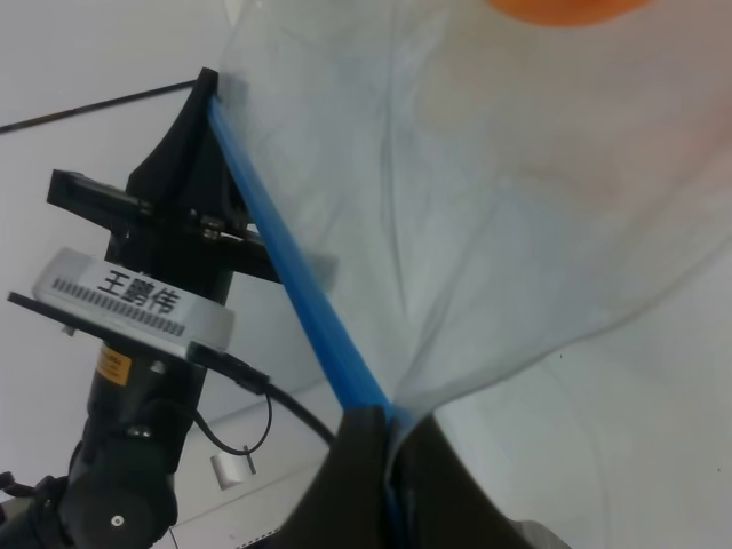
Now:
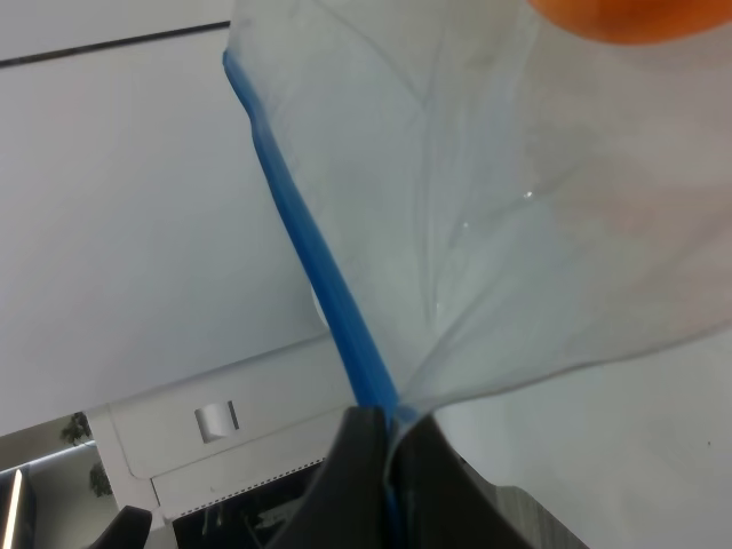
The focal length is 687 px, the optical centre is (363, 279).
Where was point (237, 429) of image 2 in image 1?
[254, 474]
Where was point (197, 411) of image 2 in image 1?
[212, 457]
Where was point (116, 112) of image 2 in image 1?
[114, 170]
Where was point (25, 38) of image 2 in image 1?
[22, 104]
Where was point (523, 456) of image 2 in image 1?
[535, 489]
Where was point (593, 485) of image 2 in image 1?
[606, 515]
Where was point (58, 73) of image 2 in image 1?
[56, 136]
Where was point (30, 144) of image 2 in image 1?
[32, 207]
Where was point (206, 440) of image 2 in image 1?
[223, 487]
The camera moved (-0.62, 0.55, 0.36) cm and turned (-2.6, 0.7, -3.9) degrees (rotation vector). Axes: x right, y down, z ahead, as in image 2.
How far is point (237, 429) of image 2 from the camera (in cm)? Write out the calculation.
Match in image 1: (254, 474)
Lens distortion: small
Corrected for the turn = (254, 474) rotated by (2.6, -0.7, 3.9) degrees = (235, 433)
Parallax in y = 433 - 429 = 4 px, too small to triangulate
Depth: about 110.4 cm
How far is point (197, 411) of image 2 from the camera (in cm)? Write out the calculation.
Match in image 1: (212, 457)
Lens distortion: small
Corrected for the turn = (212, 457) rotated by (2.6, -0.7, 3.9) degrees = (194, 414)
Parallax in x = 194 - 197 = -3 px, too small to triangulate
Depth: about 107.6 cm
